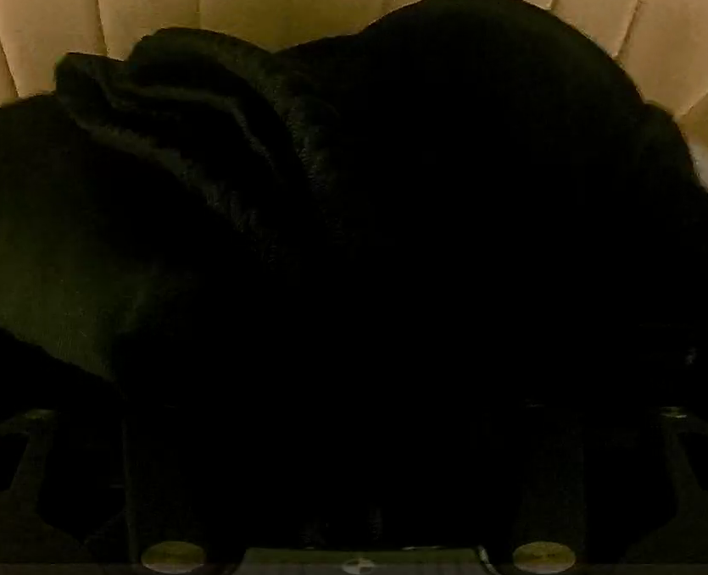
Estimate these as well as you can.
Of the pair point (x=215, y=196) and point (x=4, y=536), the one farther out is point (x=215, y=196).
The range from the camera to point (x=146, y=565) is 6.3 centimetres.
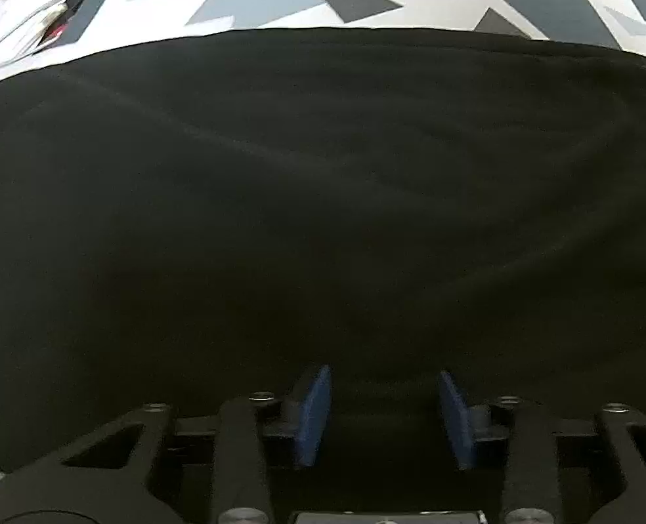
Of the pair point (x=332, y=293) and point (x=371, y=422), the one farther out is point (x=332, y=293).
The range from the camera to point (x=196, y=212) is 20.8 centimetres.
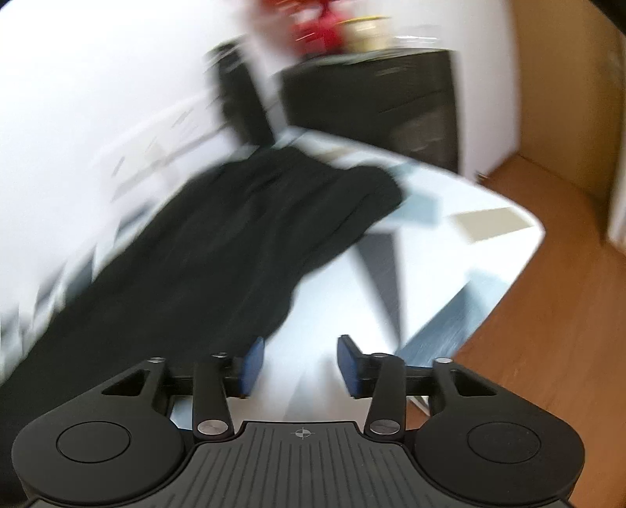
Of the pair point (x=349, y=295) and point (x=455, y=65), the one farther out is point (x=455, y=65).
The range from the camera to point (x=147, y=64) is 42.4 centimetres.
